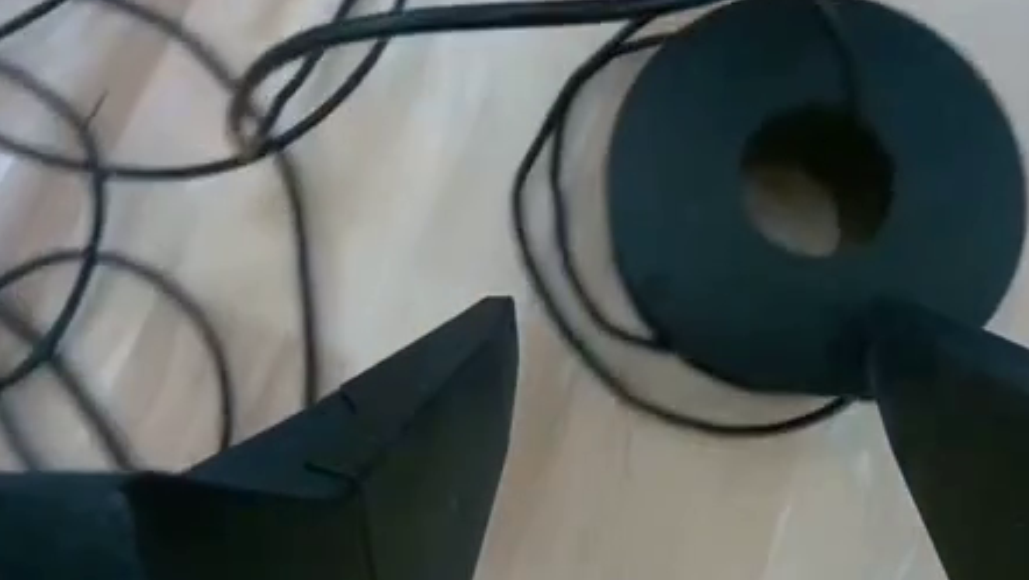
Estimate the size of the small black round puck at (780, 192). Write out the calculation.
True span ≈ 6.7 cm
Opposite edges: (608, 192), (1025, 192)
Span in the image = 1025 - 608 = 417 px
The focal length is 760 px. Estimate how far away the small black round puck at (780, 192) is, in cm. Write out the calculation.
Depth = focal length · true span / span in the image = 760 · 6.7 / 417 = 12.2 cm
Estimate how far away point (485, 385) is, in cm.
8.8
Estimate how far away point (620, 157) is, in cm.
12.4
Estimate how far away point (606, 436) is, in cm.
14.3
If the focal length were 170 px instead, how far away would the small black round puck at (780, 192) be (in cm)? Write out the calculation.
Depth = focal length · true span / span in the image = 170 · 6.7 / 417 = 2.7 cm
